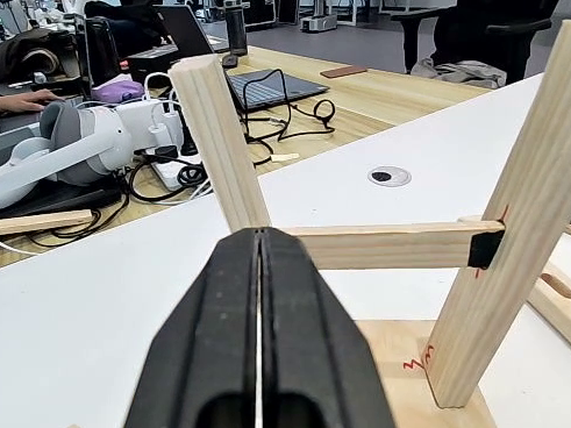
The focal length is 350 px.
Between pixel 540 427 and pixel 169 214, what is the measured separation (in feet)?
1.411

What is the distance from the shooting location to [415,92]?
871mm

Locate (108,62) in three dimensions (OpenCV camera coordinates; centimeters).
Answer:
(-51.3, -43.9, 101.1)

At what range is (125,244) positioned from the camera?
0.427 meters

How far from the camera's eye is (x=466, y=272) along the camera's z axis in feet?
0.597

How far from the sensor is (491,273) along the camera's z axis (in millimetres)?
163

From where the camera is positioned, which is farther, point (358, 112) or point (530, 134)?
point (358, 112)

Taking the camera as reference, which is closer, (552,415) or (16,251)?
(552,415)

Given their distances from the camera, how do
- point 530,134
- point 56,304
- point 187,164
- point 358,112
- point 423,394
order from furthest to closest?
point 358,112, point 187,164, point 56,304, point 423,394, point 530,134

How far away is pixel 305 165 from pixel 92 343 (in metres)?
0.394

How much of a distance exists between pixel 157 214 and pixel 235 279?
443 mm

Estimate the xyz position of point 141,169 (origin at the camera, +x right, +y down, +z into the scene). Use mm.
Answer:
(-259, -80, 620)

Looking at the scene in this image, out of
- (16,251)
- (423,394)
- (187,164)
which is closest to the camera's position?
(423,394)

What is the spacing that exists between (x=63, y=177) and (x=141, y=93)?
21.50 inches

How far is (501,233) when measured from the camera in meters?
0.152

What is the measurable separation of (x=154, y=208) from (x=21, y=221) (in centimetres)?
17.0

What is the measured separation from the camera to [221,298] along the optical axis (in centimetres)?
6.7

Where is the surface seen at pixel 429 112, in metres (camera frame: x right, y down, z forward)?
(0.291, -0.205, 0.749)

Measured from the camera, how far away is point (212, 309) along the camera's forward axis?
0.064 meters

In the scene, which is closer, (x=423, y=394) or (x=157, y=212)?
(x=423, y=394)

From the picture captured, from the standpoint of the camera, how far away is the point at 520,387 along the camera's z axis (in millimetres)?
259

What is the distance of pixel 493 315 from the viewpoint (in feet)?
0.562

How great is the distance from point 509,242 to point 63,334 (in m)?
0.357
